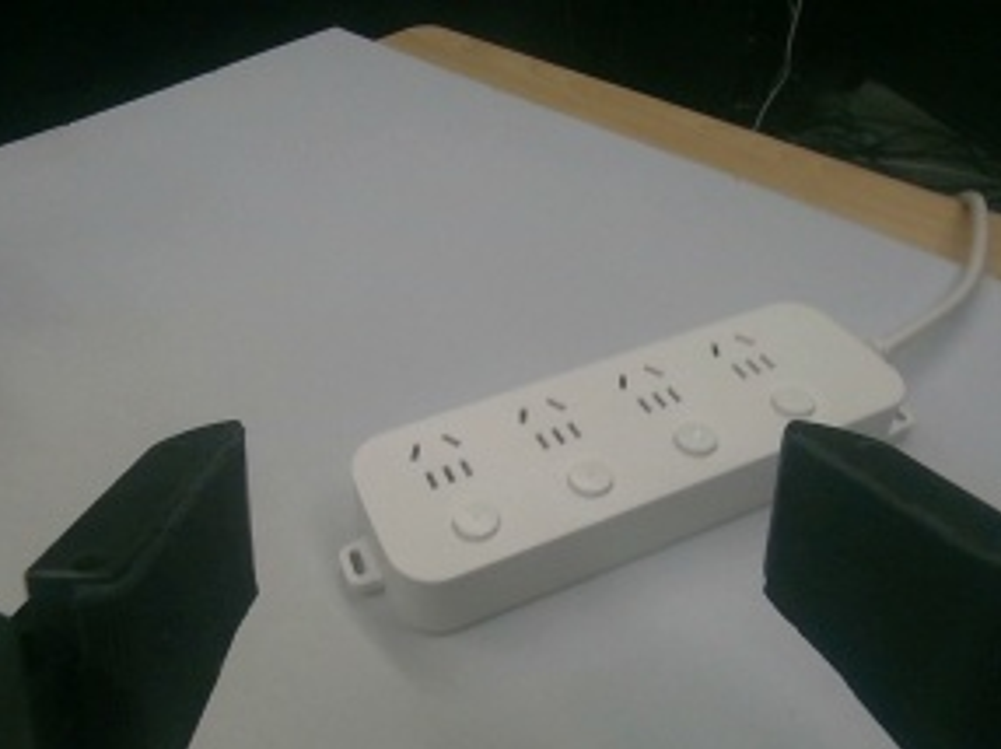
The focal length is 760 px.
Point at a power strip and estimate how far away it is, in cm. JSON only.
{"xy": [537, 484], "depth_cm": 25.4}
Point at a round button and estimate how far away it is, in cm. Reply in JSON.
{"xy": [474, 516], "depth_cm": 24.5}
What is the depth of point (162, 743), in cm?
7.3
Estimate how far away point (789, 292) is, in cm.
36.9
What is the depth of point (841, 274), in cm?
37.6
